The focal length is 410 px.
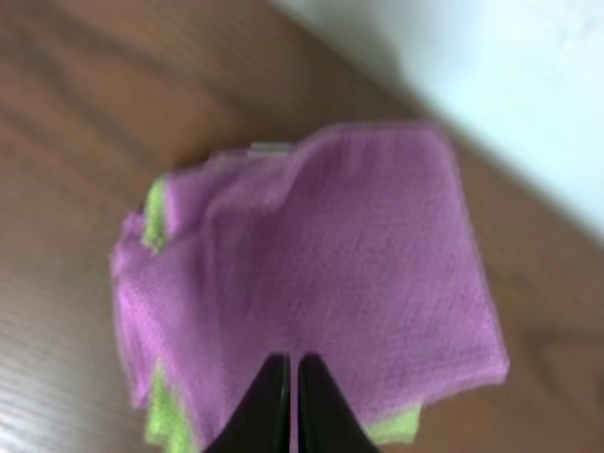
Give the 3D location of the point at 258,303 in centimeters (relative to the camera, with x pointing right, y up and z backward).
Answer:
(-1.7, -3.1, -16.3)

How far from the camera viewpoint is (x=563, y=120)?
287mm

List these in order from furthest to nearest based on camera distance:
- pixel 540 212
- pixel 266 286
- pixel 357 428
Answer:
1. pixel 540 212
2. pixel 266 286
3. pixel 357 428

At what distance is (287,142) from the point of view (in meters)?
0.254

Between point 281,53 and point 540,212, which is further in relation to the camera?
point 540,212

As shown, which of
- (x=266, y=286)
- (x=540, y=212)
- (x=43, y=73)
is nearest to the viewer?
(x=266, y=286)

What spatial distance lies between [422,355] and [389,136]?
10.0 cm

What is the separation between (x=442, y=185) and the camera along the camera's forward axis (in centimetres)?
19.1

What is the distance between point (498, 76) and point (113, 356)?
0.297 meters

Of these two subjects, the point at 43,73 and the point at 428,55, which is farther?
the point at 428,55

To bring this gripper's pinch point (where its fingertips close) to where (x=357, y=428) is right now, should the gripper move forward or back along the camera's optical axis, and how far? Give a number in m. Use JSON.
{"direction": "back", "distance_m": 0.034}

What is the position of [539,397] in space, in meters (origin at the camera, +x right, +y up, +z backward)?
(0.186, -0.134, -0.323)

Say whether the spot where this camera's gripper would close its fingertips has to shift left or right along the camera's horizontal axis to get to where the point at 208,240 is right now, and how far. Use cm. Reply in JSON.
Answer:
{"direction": "left", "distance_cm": 3.3}

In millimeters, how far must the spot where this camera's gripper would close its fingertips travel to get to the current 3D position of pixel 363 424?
99

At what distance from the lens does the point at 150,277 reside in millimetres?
151

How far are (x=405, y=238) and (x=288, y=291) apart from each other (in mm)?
59

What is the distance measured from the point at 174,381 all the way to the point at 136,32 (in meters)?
0.188

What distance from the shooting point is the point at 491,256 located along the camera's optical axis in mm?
310

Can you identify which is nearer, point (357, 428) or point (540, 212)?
point (357, 428)

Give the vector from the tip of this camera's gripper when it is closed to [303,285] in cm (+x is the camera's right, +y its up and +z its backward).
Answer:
(0.4, 1.0, -7.4)

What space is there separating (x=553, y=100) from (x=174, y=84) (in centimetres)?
24.5

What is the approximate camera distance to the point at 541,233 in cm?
33.0

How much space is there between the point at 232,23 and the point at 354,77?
0.085 m

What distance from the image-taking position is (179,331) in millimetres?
153

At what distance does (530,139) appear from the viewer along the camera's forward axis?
1.024 ft

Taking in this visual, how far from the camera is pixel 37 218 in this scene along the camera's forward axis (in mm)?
205

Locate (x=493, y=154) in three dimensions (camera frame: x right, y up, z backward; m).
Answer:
(0.147, 0.055, -0.316)
